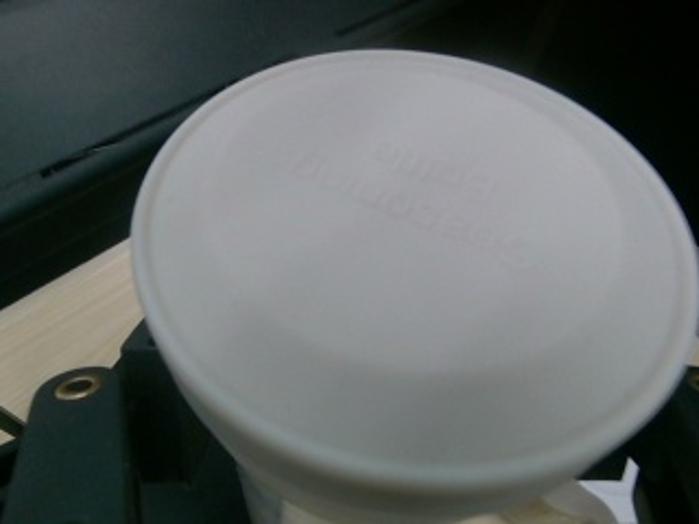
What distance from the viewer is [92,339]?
1.406 ft

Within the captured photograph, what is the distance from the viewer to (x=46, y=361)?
410mm

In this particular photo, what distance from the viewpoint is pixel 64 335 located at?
0.428 m

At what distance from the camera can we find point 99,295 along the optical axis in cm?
45.6

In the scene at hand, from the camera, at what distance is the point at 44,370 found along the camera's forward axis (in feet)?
1.328

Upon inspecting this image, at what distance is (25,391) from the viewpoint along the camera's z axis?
1.285 ft

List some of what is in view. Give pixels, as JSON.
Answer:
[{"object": "lid", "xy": [413, 271]}]

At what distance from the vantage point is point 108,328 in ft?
1.435

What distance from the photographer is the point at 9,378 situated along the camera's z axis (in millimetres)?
396
